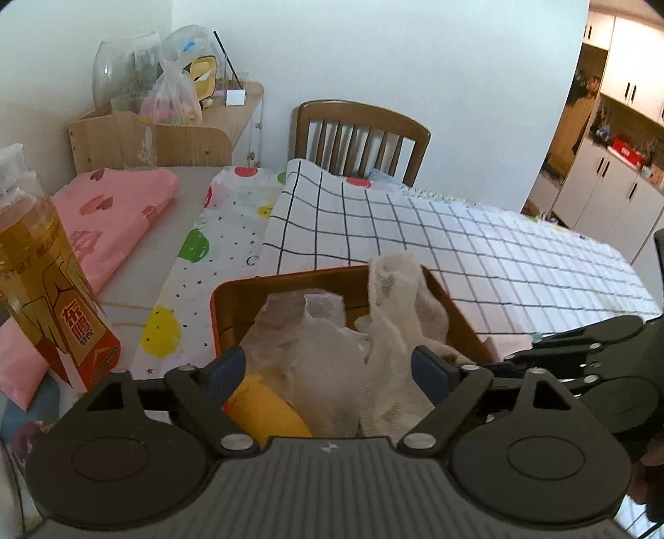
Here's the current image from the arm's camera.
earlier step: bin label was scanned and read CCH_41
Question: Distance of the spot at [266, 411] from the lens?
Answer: 16.3 centimetres.

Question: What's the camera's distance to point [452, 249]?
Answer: 41.3 centimetres.

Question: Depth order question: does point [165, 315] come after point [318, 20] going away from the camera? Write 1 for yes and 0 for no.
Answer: 0

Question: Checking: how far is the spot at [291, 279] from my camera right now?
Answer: 23.7 centimetres.

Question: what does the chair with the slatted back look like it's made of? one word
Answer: wood

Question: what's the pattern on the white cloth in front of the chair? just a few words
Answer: thin black grid lines

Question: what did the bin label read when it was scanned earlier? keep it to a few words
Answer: it read CCH_41

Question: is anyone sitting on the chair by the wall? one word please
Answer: no

